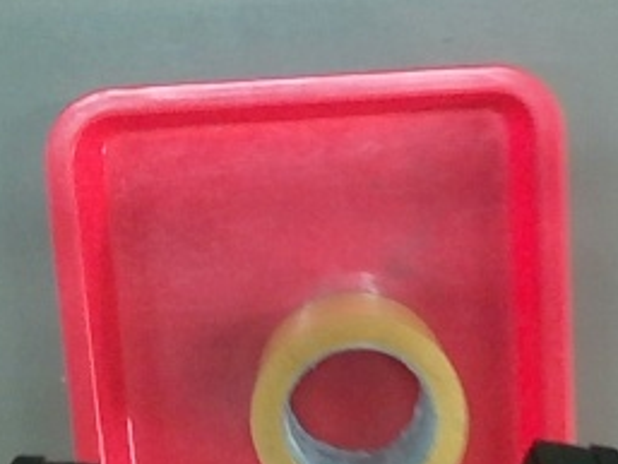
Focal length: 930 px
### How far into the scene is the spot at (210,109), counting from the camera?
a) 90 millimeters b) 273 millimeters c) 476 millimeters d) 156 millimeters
c) 476 millimeters

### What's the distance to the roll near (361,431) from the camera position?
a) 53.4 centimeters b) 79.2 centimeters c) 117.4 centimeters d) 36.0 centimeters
a) 53.4 centimeters

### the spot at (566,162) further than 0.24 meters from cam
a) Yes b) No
a) Yes

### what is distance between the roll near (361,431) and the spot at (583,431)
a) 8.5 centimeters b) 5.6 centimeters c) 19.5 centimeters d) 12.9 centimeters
d) 12.9 centimeters

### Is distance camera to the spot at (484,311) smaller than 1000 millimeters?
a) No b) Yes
b) Yes

